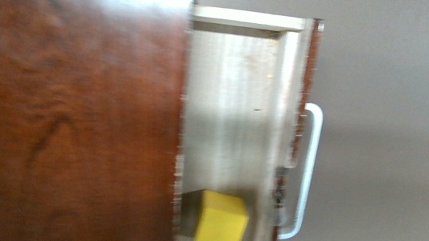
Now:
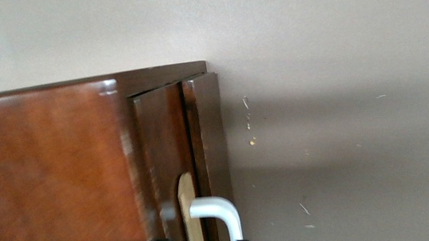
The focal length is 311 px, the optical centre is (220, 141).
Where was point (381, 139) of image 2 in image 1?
hidden
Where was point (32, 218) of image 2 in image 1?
[111, 56]
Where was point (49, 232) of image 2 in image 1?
[120, 68]
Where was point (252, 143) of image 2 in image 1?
hidden
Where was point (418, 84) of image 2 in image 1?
[334, 66]
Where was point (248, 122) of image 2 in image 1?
hidden
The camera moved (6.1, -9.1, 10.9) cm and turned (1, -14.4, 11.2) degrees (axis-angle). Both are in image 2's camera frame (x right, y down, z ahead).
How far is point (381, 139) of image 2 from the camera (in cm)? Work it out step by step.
Match in image 1: hidden, so can't triangulate
Depth ≈ 32.5 cm
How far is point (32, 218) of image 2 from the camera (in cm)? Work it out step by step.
Match in image 1: (111, 56)
Lens distortion: small
Without the rotation = (111, 56) rotated by (-1, 14.4, -11.2) degrees = (180, 81)
Disparity in x = 180 - 32 = 148 px
Pixels from centre = 180 - 220 = -40 px
Depth = (focal length · move right - pixels from centre · move ahead) / disparity = (311 · 6.1 - (-40) · 10.9) / 148 = (1897.1 - (-436)) / 148 = 2333.1 / 148 = 15.8 cm
